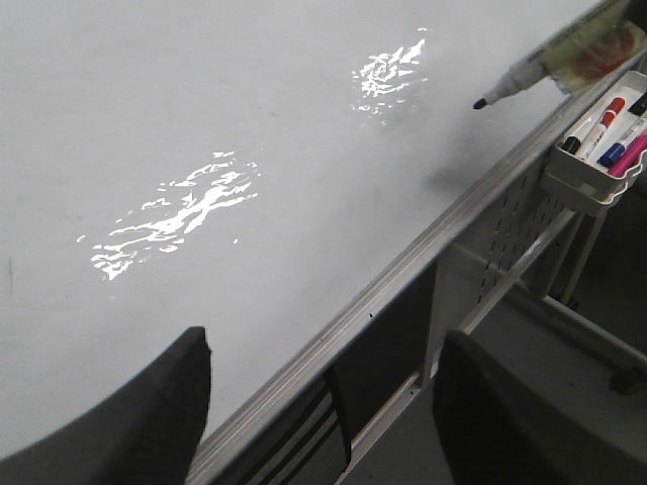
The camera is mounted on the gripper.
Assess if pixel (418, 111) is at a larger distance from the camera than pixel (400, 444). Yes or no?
No
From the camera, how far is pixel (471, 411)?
9.2 centimeters
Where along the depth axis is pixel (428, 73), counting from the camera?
34.5 centimeters
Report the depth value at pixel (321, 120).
30.4 centimeters
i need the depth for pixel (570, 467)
6.5 centimeters
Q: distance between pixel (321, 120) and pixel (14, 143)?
16.0 centimeters
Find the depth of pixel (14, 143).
22.5 centimeters
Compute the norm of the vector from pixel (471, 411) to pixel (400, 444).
104.5 centimeters
